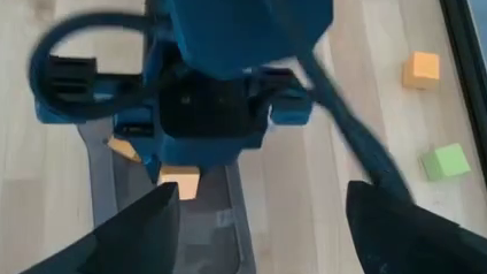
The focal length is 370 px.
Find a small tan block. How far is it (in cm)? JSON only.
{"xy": [420, 74], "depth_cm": 41.0}
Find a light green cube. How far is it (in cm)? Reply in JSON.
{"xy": [443, 161], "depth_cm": 38.1}
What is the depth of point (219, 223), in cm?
39.1
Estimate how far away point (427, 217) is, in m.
0.080
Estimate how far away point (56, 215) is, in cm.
39.2
